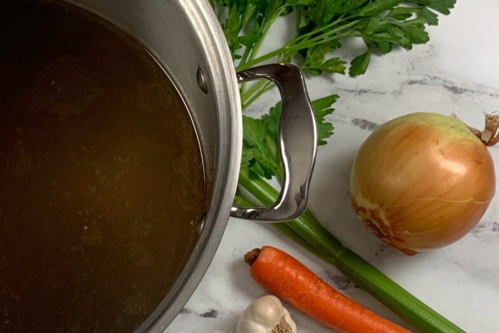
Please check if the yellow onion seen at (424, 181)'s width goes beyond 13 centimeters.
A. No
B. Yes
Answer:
A
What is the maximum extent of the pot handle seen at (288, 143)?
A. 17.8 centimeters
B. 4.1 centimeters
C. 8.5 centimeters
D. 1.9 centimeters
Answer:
C
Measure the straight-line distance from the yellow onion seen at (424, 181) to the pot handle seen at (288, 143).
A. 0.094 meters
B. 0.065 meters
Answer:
A
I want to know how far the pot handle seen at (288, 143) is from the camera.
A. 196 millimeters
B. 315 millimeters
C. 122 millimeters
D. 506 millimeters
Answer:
D
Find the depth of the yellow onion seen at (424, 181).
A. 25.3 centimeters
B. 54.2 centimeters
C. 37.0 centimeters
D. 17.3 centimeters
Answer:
B
